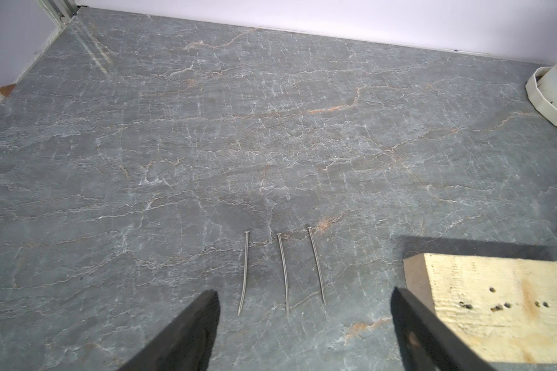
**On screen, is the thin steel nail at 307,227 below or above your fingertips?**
above

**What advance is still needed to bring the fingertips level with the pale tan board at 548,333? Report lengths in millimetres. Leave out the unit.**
46

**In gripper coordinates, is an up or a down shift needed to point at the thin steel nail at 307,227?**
down

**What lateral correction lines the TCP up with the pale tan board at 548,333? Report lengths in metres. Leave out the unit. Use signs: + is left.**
-0.217

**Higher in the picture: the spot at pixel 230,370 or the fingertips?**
the fingertips

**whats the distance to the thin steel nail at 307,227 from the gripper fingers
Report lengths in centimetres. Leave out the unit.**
14.6

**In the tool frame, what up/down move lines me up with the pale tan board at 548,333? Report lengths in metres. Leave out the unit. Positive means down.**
0.105

